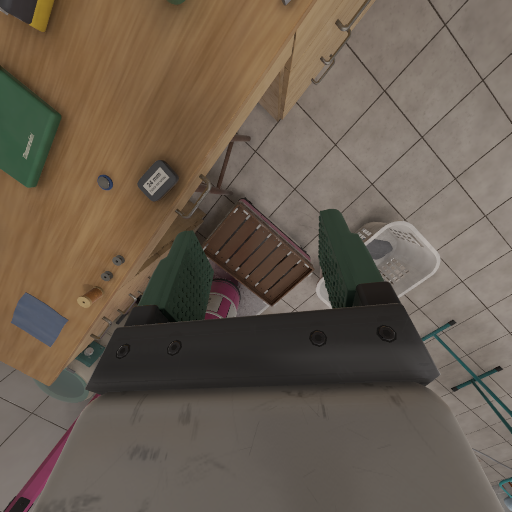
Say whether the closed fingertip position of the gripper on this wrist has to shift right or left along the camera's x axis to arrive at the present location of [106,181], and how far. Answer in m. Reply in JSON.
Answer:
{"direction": "left", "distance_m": 0.283}

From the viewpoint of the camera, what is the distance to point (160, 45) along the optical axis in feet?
1.05

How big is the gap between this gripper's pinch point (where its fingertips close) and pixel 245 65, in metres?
0.34

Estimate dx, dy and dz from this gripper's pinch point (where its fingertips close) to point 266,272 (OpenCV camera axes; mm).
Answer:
(56, 98, 1041)

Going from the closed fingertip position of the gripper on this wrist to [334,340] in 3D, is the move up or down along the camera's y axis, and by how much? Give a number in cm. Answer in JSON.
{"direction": "down", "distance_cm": 3.0}

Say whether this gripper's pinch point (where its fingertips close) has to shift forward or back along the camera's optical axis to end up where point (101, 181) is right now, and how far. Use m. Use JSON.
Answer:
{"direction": "forward", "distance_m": 0.270}

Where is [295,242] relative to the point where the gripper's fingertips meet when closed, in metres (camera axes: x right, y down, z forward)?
(0.234, -0.074, 1.140)

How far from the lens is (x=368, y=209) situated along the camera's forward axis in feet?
4.10

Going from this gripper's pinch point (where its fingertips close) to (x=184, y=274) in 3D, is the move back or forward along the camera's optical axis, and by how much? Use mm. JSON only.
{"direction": "back", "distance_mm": 25}

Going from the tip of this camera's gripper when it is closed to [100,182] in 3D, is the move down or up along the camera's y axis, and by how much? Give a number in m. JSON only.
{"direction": "up", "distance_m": 0.132}

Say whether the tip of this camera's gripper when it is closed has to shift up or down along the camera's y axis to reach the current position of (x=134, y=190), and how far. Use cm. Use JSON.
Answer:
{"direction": "up", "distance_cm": 11.9}

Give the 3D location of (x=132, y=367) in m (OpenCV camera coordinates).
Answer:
(-0.037, 0.033, 0.064)

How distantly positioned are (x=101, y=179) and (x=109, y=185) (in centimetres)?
1.6

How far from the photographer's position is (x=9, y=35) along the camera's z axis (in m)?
0.33

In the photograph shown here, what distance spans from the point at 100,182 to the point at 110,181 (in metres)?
0.02

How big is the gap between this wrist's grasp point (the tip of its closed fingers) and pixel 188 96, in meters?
0.34

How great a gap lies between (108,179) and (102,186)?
0.061 feet

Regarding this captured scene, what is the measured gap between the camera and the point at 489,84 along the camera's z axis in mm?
986

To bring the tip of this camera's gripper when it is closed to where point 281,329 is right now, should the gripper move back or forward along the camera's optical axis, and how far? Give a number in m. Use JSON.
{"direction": "back", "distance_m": 0.068}

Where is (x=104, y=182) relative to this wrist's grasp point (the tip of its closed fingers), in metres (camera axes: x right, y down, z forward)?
(-0.288, -0.132, 0.270)
